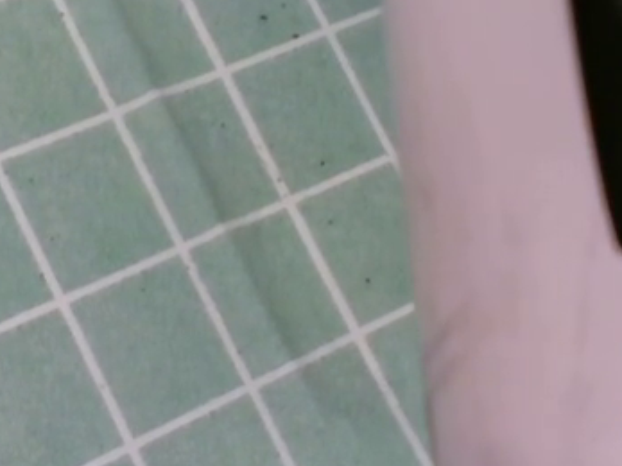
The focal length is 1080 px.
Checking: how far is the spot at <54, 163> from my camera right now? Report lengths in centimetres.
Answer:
32.4 cm
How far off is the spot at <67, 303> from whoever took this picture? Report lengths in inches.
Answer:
12.4 in
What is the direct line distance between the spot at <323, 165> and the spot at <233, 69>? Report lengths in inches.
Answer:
1.7 in
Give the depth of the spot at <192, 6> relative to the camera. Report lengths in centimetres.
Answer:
34.8 cm
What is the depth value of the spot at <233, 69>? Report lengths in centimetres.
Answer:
34.6 cm
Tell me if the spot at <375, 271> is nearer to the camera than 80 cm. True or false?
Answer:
True
